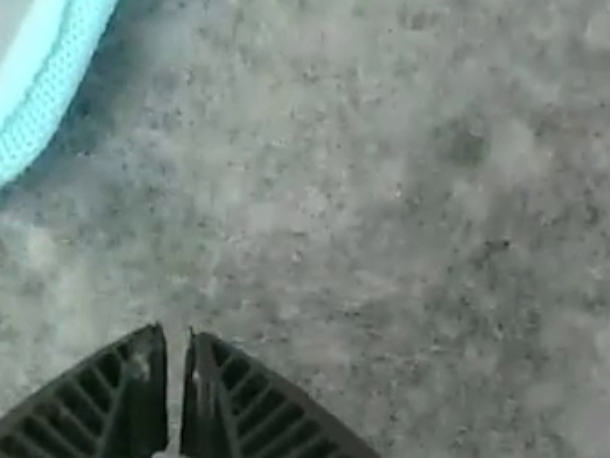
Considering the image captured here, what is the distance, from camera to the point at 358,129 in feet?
0.527

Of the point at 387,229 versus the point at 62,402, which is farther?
the point at 387,229

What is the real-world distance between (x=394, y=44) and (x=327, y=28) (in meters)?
0.014

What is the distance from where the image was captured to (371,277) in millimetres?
156

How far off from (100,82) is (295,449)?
0.082m

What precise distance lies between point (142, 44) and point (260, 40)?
0.023 meters

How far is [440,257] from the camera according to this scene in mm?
159

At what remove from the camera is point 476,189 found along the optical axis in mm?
164

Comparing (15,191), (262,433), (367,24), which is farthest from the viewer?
(367,24)

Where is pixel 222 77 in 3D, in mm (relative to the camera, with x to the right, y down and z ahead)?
(-16, -29, 157)

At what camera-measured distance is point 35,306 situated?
142 mm

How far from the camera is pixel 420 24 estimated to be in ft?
0.552

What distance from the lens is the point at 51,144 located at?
0.148 m

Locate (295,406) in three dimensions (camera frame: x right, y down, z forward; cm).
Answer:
(-0.1, 2.4, 11.2)

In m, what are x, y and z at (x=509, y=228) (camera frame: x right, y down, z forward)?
(0.040, 0.000, 0.164)

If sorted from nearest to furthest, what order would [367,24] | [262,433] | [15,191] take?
1. [262,433]
2. [15,191]
3. [367,24]

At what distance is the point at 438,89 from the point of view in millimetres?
166

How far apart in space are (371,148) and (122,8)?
55 mm

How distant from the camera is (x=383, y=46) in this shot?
166mm

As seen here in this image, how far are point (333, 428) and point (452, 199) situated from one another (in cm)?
6.8

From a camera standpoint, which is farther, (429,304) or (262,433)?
(429,304)

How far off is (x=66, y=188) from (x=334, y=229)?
5.1cm
